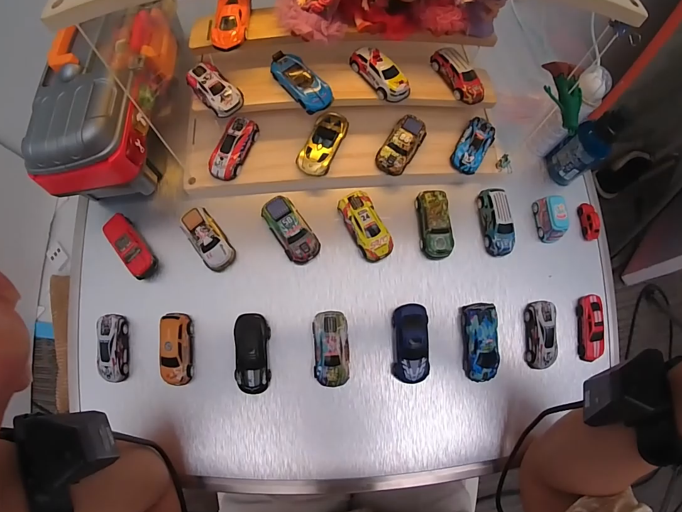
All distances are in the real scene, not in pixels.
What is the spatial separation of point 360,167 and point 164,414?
0.302 metres

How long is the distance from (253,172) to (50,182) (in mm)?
193

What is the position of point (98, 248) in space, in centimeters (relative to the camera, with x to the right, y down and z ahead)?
(-25.3, -0.8, 34.8)

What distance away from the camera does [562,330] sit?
35.1cm

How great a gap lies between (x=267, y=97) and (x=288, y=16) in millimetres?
80

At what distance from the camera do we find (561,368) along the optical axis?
1.127 feet

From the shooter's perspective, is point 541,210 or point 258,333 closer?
point 258,333

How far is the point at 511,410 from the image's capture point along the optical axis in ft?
1.088

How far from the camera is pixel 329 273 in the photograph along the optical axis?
350 millimetres

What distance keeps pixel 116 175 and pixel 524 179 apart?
40.2 cm

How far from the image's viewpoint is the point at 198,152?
35.9cm

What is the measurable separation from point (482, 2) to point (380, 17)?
95 mm

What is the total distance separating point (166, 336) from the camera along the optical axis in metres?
0.309

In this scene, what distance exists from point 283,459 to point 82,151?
12.30 inches

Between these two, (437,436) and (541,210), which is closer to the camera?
(437,436)

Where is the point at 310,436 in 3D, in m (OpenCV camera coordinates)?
(-0.025, 0.162, 0.320)

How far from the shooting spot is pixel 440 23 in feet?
0.952

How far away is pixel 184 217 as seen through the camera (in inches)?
13.25

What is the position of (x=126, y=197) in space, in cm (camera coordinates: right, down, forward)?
(-22.7, -6.3, 36.1)

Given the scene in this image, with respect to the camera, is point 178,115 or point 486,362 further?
point 178,115

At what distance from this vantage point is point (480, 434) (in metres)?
0.326

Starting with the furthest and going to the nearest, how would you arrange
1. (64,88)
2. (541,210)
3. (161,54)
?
(541,210)
(161,54)
(64,88)

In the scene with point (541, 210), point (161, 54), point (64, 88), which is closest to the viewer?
point (64, 88)
